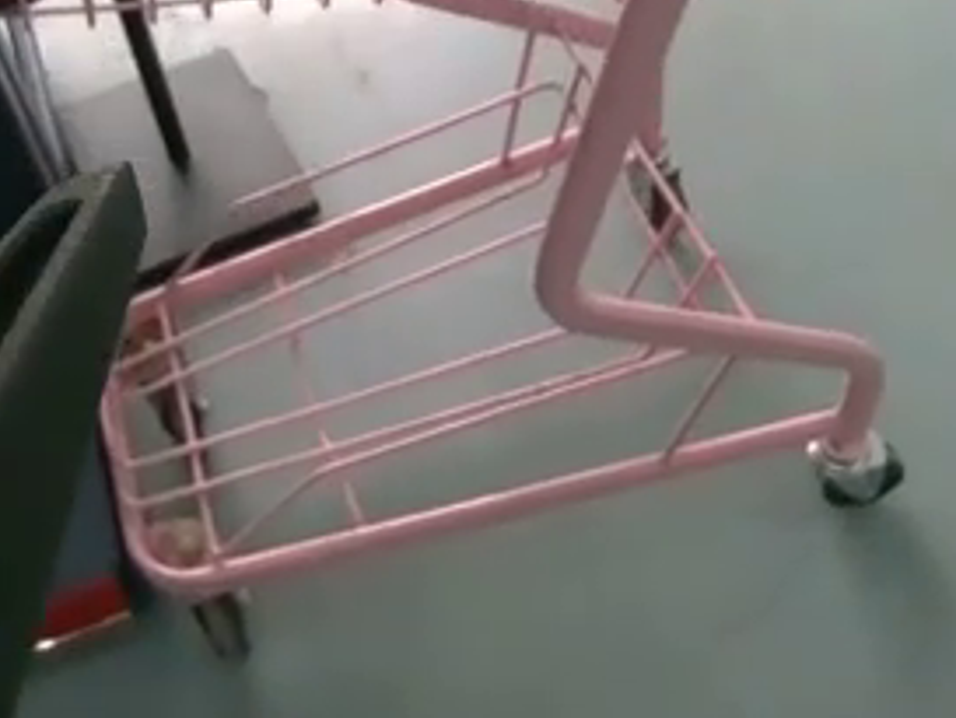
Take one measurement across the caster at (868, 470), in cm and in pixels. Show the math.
Real size: about 7.4 cm
Endpoints: (816, 476), (903, 467)
Size in the image = sqrt((903 - 816)^2 + (476 - 467)^2) = 87 px
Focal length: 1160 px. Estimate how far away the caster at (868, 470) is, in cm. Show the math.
Distance from the camera = focal length * real size / size in the image = 1160 * 7.4 / 87 = 98.7 cm
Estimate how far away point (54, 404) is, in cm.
9.9
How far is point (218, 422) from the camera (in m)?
1.05
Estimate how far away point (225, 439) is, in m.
1.03
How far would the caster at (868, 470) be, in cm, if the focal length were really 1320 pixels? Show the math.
Distance from the camera = focal length * real size / size in the image = 1320 * 7.4 / 87 = 112.3 cm
